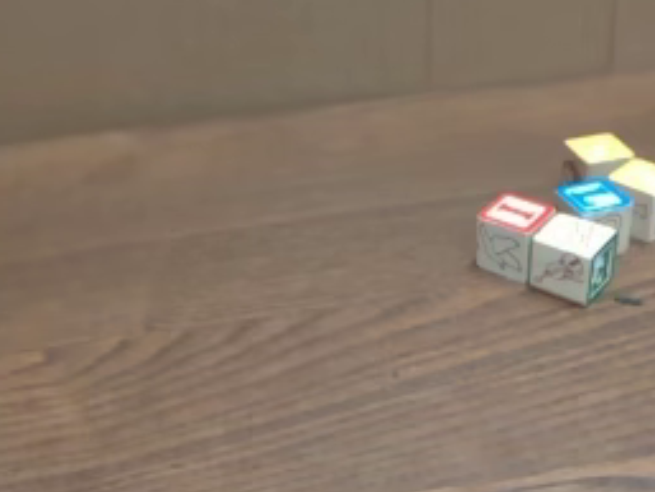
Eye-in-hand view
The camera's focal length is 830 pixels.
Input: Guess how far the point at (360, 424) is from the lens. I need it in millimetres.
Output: 342 millimetres.
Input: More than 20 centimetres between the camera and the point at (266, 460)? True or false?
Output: True.
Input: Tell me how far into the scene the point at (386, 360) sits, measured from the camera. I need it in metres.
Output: 0.374 metres.
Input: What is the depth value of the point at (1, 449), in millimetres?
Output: 345 millimetres.
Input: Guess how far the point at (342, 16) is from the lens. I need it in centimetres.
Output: 60.3 centimetres.
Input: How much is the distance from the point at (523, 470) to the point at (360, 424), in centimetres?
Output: 6.7 centimetres.
